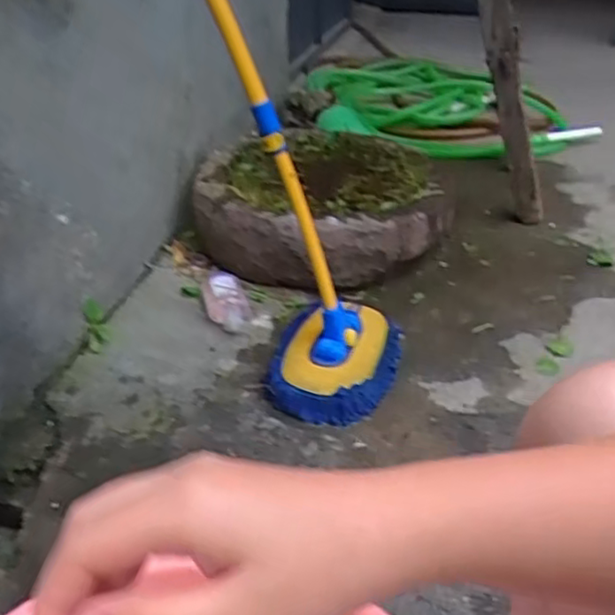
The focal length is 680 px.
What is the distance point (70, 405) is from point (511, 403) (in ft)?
2.099

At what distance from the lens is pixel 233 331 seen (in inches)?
44.42

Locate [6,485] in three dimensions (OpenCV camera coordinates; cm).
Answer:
(-39.5, 23.4, 90.4)

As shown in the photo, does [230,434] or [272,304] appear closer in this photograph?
[230,434]

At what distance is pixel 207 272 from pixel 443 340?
17.46 inches

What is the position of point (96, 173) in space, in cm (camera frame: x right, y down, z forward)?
(-33.1, -20.9, 107.0)

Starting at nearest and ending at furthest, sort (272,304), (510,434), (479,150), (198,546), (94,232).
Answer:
(198,546) < (510,434) < (94,232) < (272,304) < (479,150)

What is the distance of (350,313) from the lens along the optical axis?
110.4 centimetres

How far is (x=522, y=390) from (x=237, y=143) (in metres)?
0.814

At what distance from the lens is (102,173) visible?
109.4cm

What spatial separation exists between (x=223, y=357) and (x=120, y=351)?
159 mm

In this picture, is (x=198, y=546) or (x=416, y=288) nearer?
(x=198, y=546)

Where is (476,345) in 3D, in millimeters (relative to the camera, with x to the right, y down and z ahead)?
(281, 63, 1123)

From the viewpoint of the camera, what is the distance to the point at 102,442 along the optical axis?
37.06 inches

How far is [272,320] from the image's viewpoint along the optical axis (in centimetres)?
118.0

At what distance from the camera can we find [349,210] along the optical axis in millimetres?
1208

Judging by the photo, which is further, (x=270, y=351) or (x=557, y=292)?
(x=557, y=292)

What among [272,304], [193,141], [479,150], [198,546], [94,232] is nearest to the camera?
[198,546]

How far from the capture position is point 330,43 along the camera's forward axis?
2.379 meters

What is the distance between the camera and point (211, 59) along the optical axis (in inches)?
51.84

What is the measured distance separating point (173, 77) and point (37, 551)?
84.2cm

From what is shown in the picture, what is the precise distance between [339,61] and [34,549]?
1974 mm

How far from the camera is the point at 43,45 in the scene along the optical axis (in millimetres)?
895
